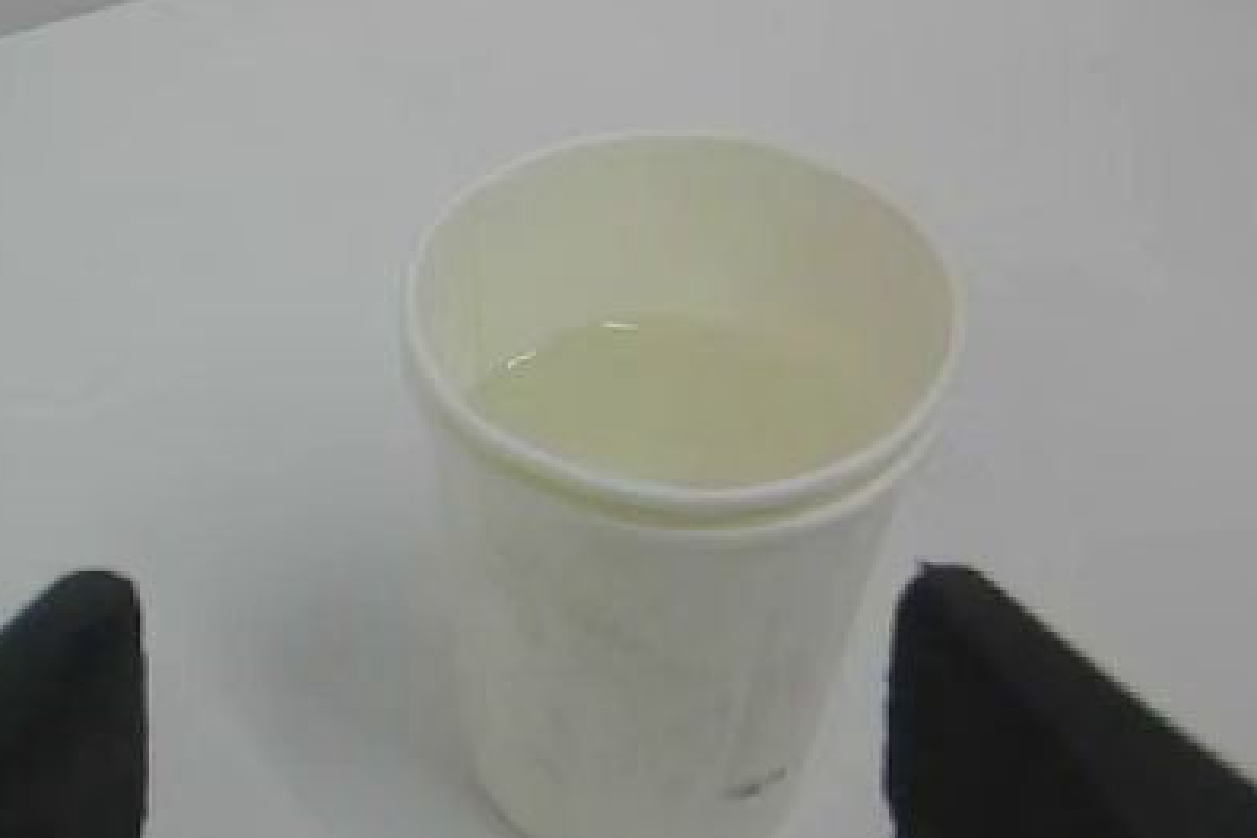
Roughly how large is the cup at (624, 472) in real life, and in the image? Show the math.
Actual size ≈ 10.7 cm
Opposite edges: (498, 806), (751, 141)
Apparent size = √((751 - 498)² + (806 - 141)²) = 712 px
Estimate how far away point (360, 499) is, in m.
0.30
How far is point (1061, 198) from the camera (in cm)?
38.3
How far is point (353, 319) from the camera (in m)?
0.34
